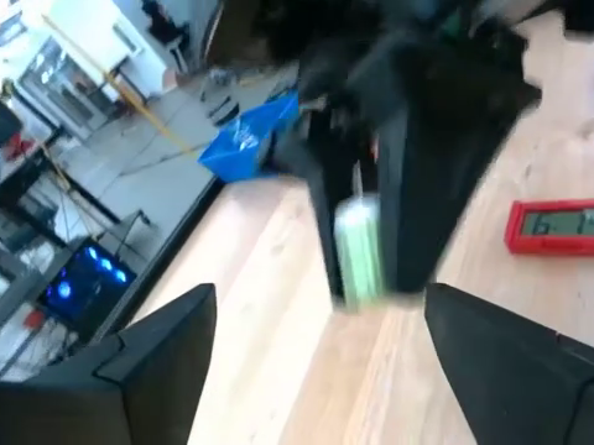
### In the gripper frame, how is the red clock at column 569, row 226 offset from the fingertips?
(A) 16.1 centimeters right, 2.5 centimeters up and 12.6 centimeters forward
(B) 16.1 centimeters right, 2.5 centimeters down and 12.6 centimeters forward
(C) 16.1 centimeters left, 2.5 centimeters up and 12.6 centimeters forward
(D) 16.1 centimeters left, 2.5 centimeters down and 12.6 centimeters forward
B

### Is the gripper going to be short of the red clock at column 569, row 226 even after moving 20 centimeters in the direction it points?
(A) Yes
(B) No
B

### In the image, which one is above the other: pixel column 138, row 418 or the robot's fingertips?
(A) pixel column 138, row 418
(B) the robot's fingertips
B

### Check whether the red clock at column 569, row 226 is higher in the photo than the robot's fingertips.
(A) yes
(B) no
A

